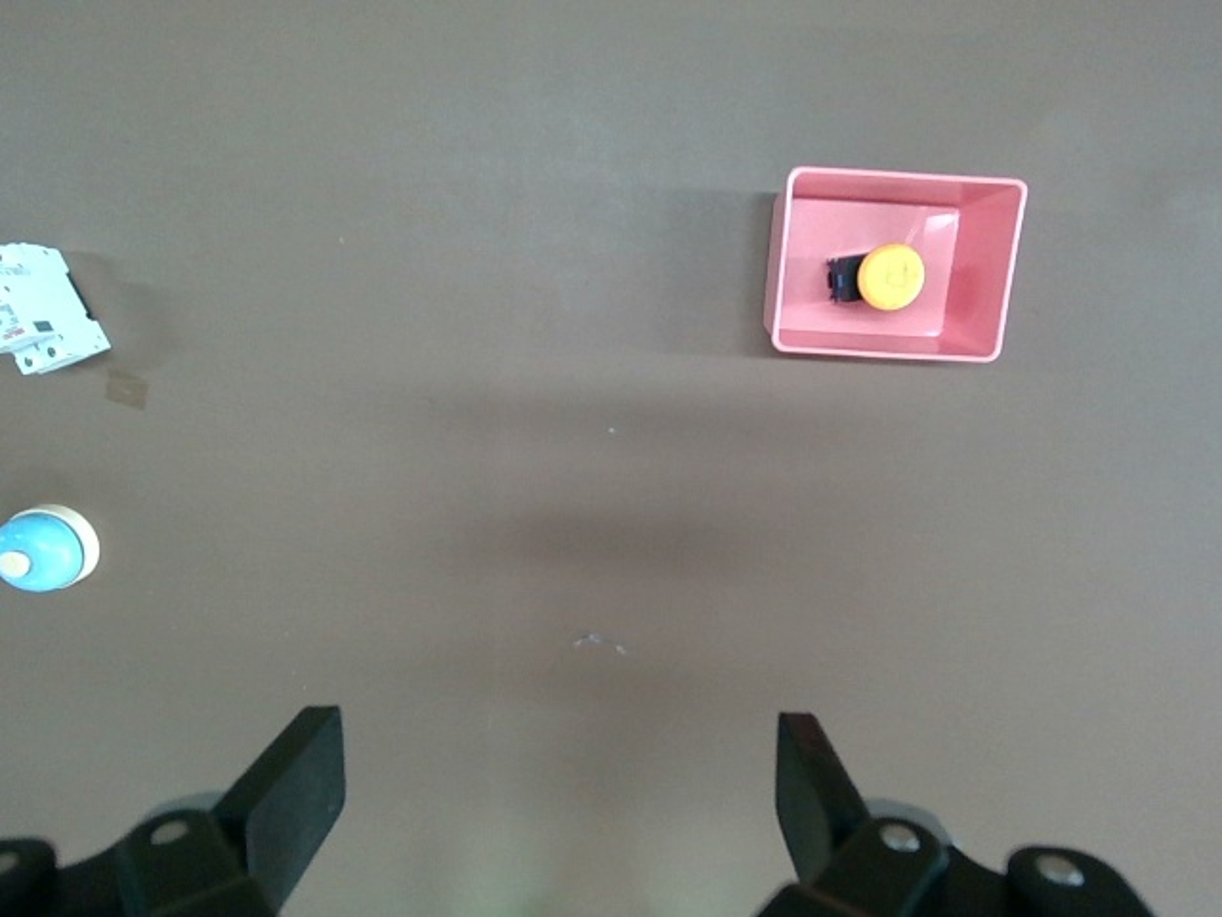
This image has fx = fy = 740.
Input: Is the yellow button at (888, 276) less than 19 millimeters wide?
Output: No.
Input: The camera is staying still. Which way should the yellow button at (888, 276) move so it's centred from side to side in the photo?
Output: Left.
Input: Imagine sliding the pink bin at (961, 220) to where the yellow button at (888, 276) is: how far left/right, up/down and forward/back does it go, by the camera's axes? In mm, please. A rough figure will do.
Output: 76 millimeters left / 56 millimeters down / 68 millimeters back.
